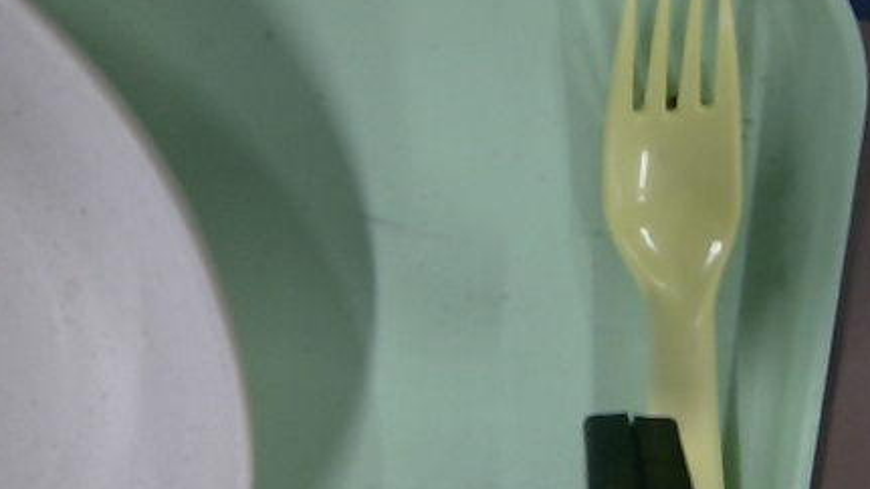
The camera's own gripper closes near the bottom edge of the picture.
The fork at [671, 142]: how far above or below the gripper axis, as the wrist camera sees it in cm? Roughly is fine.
Up by 6 centimeters.

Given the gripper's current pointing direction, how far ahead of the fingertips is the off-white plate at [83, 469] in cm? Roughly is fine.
Around 2 centimeters.

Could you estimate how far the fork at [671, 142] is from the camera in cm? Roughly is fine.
Around 17 centimeters.

